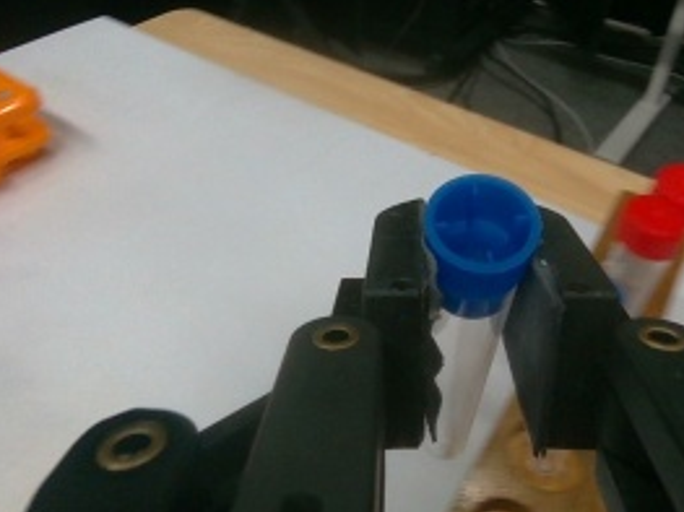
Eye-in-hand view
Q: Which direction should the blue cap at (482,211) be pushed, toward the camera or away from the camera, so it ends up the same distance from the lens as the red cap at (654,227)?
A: away from the camera
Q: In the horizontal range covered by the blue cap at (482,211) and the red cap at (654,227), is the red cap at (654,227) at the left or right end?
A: right
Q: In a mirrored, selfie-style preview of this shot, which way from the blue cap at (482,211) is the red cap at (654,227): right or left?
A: left
